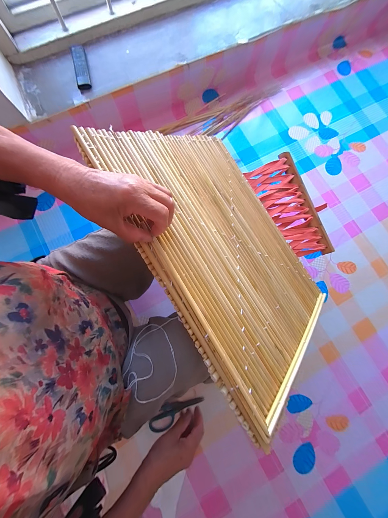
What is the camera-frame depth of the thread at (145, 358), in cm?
32.6
